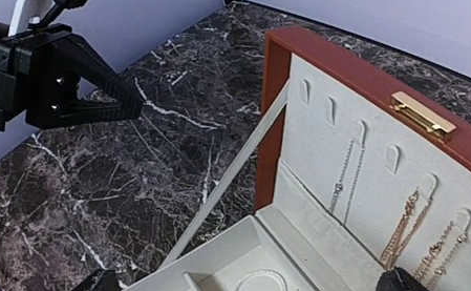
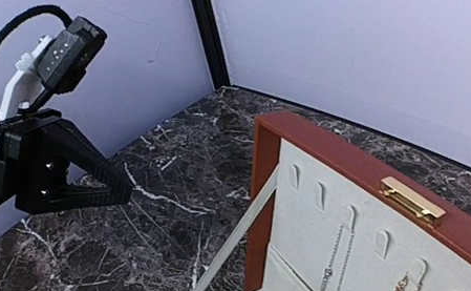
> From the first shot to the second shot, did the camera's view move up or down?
up
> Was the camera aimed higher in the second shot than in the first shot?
yes
